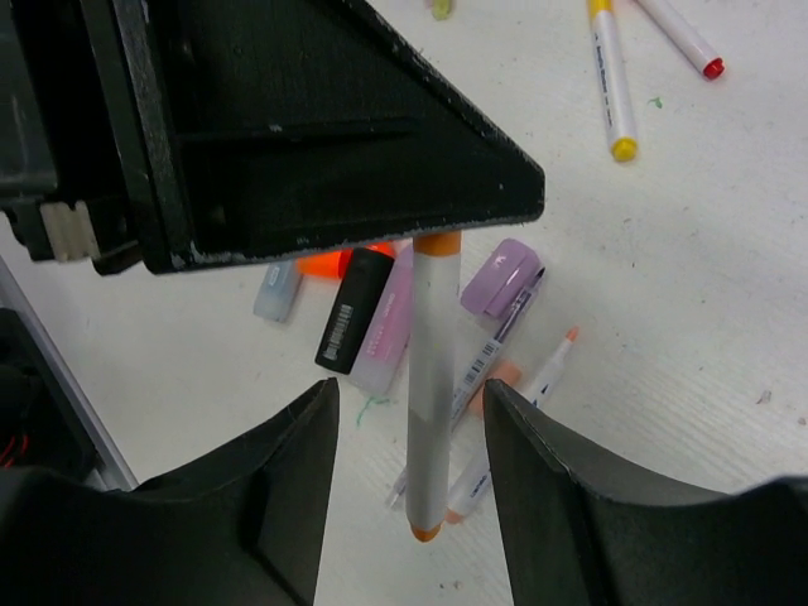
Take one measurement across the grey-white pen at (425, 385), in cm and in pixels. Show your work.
True size ≈ 1.2 cm
Endpoints: (409, 385), (453, 386)
Size in pixels = sqrt((453 - 409)^2 + (386 - 385)^2) = 44 px
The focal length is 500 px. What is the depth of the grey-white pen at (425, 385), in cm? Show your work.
Depth = focal length * true size / size in pixels = 500 * 1.2 / 44 = 13.6 cm
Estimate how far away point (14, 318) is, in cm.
42.8
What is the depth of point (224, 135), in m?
0.092
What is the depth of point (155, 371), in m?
0.353
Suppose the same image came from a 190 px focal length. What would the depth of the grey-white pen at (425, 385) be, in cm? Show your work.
Depth = focal length * true size / size in pixels = 190 * 1.2 / 44 = 5.2 cm
